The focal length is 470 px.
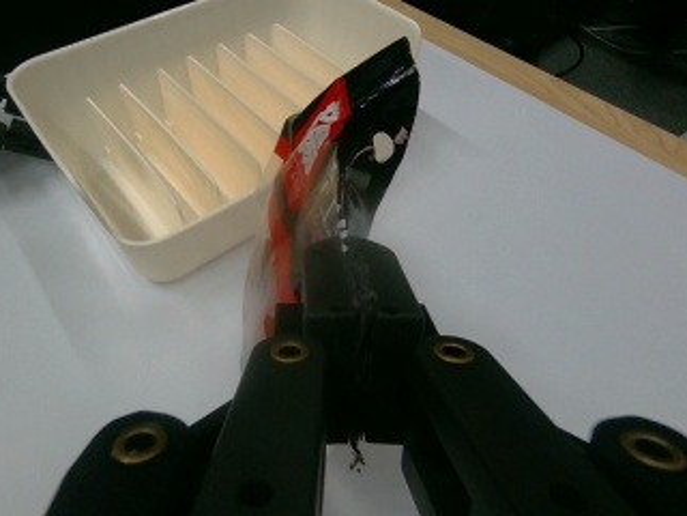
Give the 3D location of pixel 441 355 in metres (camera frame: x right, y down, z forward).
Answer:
(0.015, 0.015, 0.074)

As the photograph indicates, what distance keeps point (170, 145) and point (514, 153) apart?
0.260 m

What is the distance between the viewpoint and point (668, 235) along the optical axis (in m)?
0.337

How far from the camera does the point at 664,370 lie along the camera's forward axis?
0.275m

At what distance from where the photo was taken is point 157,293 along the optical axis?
0.914 ft

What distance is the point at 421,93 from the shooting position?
0.422 metres

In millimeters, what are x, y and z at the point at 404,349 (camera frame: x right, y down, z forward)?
(10, 15, 80)

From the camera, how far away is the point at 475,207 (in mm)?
341

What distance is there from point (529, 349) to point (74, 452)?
0.250 m

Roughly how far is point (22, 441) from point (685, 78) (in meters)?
2.038

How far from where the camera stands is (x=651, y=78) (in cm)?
164.2

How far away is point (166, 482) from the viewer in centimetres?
5.0

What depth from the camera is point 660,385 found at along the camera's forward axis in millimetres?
269

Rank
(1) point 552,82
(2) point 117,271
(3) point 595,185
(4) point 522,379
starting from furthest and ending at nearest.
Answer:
(1) point 552,82, (3) point 595,185, (2) point 117,271, (4) point 522,379

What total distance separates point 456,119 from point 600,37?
173.8 centimetres

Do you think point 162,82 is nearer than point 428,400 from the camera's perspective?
No

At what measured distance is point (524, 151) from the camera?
382 millimetres

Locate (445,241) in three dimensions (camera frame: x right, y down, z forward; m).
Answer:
(0.067, -0.011, 0.320)

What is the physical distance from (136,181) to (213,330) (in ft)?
0.437

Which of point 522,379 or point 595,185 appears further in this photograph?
point 595,185

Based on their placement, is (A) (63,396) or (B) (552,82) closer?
(A) (63,396)

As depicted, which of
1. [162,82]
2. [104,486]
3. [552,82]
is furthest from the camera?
[552,82]

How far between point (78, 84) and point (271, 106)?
0.127 meters
